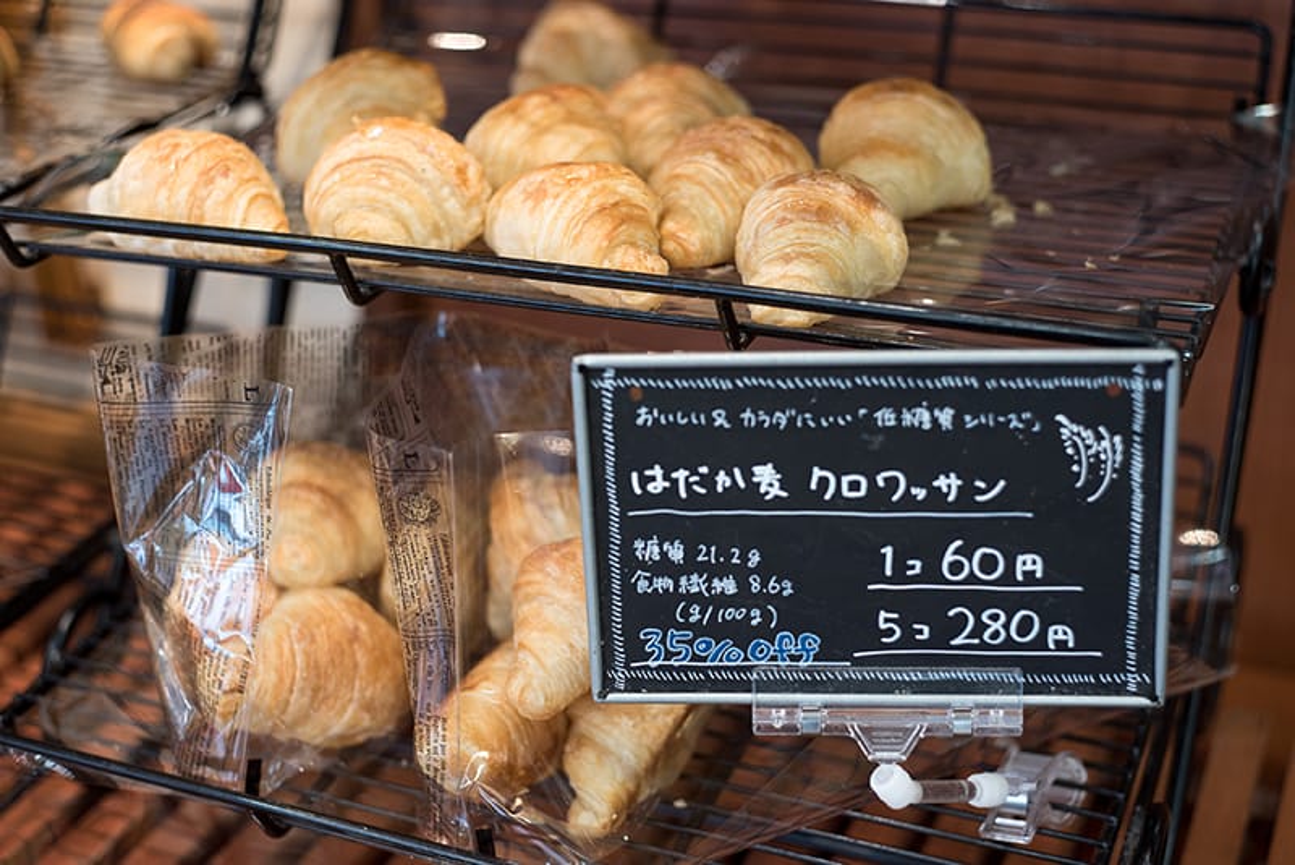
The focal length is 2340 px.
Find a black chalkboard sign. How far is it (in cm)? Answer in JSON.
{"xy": [879, 519], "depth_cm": 76.0}
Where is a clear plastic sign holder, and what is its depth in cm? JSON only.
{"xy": [917, 718], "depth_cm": 79.1}
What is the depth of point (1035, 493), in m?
0.749
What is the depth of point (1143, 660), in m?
0.762
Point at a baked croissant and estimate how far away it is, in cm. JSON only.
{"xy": [193, 193], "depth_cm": 85.9}
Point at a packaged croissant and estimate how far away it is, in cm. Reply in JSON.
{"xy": [258, 543], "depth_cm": 87.4}
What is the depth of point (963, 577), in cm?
76.3
